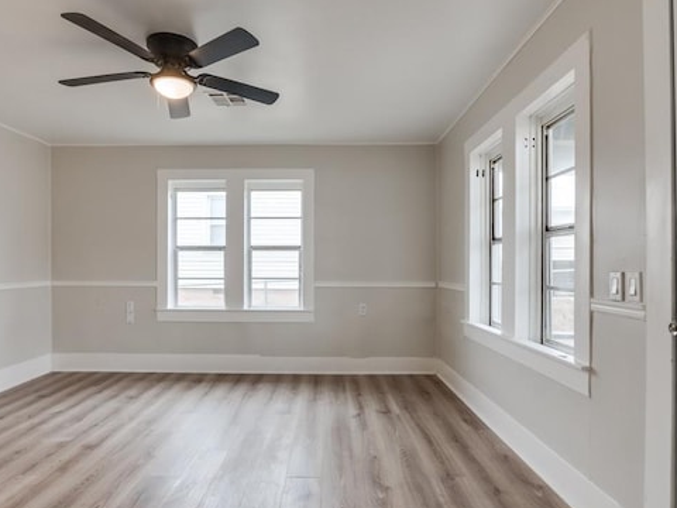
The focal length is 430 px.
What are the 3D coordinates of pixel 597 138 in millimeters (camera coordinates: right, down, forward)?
(1131, -501, 1929)

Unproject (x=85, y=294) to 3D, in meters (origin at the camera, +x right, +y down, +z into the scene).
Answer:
(-2.78, 0.44, 4.69)

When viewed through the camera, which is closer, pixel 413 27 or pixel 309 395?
pixel 413 27

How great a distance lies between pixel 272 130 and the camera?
13.8 feet

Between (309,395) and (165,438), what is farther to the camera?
(309,395)

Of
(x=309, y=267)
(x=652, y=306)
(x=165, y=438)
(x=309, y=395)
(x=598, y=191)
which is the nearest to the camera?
(x=652, y=306)

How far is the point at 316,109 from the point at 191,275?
235 cm

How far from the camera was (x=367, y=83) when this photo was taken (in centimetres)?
314

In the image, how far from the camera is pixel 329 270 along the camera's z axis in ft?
15.4

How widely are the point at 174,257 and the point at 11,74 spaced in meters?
2.25

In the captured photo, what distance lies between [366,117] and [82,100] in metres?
2.33

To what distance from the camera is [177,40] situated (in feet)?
7.85

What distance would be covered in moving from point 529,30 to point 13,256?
471cm

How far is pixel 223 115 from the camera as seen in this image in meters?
3.76

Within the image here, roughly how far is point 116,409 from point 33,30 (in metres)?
2.69

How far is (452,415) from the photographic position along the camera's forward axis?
332 cm

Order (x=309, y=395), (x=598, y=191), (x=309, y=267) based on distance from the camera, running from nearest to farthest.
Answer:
(x=598, y=191)
(x=309, y=395)
(x=309, y=267)

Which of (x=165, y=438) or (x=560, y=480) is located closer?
(x=560, y=480)

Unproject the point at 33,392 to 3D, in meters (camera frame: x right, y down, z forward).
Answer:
(-2.78, 1.27, 3.87)

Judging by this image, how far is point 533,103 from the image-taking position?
2505 millimetres

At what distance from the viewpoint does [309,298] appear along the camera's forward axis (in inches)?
183

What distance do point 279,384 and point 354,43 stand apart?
3062mm

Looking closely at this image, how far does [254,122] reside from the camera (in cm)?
395
